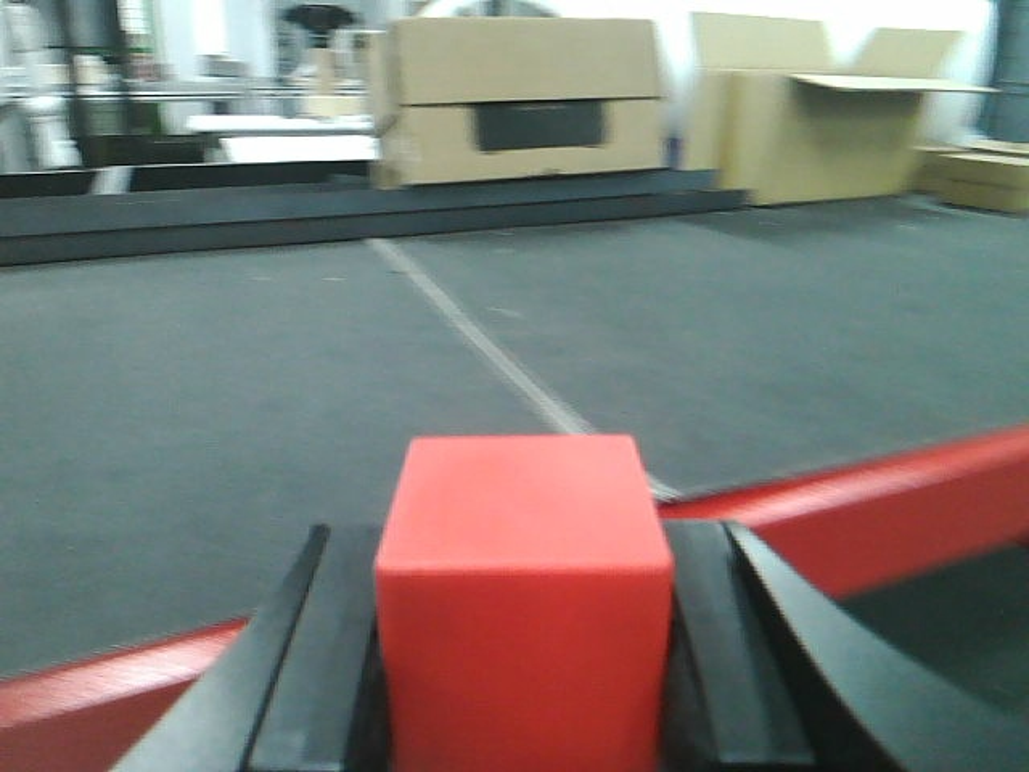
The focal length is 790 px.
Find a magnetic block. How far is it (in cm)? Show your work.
Location: (523, 603)
Edge pixels: (377, 603), (671, 603)
Size in pixels = 671 - 377 = 294 px
Real size ≈ 3.3 cm
Depth = focal length * real size / size in pixels = 790 * 3.3 / 294 = 8.9 cm
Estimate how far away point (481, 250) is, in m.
1.288
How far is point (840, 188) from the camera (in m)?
1.714
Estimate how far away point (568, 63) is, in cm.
138.6
